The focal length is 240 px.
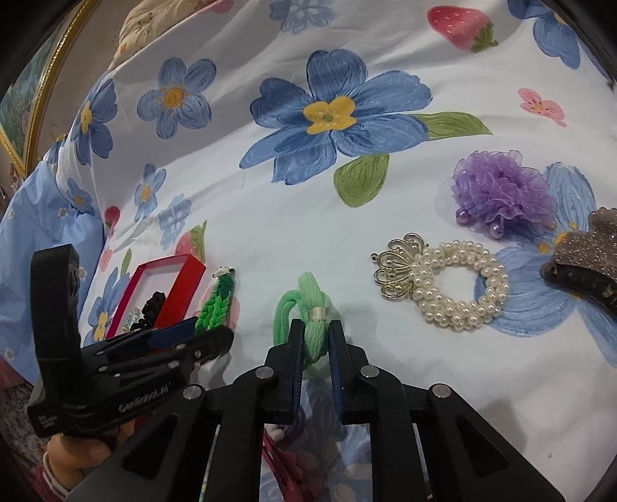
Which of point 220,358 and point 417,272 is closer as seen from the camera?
point 417,272

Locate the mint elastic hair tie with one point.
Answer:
(314, 332)

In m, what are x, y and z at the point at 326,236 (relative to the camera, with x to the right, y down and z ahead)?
(0.010, -0.022, 0.185)

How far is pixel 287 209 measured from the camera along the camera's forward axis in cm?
22.3

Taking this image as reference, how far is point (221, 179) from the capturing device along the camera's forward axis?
327mm

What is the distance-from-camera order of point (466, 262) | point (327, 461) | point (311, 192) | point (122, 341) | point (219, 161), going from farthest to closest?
point (219, 161) > point (311, 192) > point (122, 341) > point (466, 262) > point (327, 461)

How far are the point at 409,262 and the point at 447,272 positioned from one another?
0.083ft

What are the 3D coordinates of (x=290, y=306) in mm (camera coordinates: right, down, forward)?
(-13, 23, 132)

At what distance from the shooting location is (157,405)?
90 mm

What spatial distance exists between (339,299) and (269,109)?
336 mm

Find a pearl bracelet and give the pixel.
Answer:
[459,294]

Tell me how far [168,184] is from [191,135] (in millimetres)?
110

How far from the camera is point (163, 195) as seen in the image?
398 mm

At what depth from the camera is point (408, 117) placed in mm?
223

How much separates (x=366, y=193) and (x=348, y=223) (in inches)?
1.30

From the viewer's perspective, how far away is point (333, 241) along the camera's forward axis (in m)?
0.180

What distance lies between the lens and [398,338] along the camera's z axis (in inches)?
4.75

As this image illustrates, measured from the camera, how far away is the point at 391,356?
117 millimetres

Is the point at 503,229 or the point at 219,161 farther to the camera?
the point at 219,161
